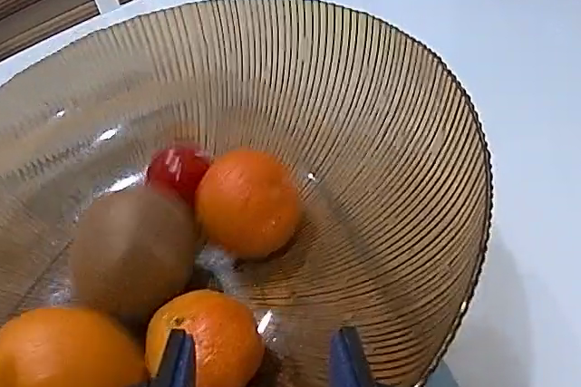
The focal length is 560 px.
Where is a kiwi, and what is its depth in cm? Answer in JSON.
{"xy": [134, 246], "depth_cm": 20.8}
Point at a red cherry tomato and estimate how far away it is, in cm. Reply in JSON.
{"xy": [179, 165], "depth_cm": 24.6}
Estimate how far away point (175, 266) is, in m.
0.214
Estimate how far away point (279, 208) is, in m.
0.225
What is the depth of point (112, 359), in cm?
17.7
